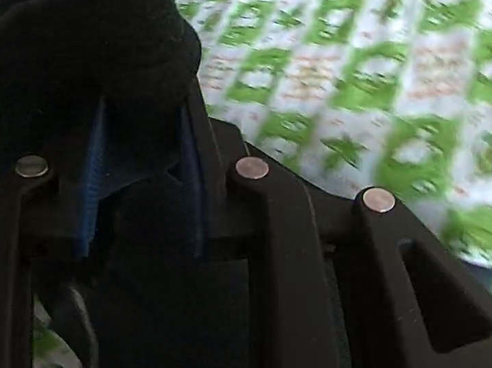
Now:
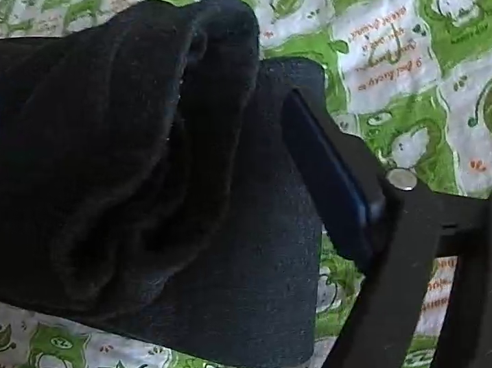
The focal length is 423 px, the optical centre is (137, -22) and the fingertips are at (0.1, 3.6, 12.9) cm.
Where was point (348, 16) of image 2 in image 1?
out of view
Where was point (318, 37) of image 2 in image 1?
out of view
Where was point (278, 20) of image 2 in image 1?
[476, 178]
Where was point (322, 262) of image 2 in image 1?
out of view
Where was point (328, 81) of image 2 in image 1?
out of view
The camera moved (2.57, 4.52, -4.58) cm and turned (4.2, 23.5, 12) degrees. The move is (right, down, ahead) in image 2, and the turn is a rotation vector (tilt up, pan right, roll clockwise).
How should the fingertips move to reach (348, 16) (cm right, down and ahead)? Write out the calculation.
Match in image 1: out of view, so can't triangulate
Depth ≈ 17.7 cm
Right of the camera ≈ 9.7 cm
Down from the camera ≈ 1.8 cm
From the fingertips = (right, down, depth) - fingertips = (9.7, 1.8, 17.7) - (0.1, 3.6, 12.9) = (9.6, -1.8, 4.8) cm
Would the fingertips close on that exact spot? no
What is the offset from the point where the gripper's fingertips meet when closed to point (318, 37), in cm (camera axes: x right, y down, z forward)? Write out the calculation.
Match in image 1: out of view, so can't triangulate
Depth ≈ 18.2 cm
Right of the camera ≈ 8.3 cm
Down from the camera ≈ 2.7 cm
From the fingertips = (right, down, depth) - fingertips = (8.3, 2.7, 18.2) - (0.1, 3.6, 12.9) = (8.2, -0.9, 5.3) cm
Would the fingertips close on that exact spot? no
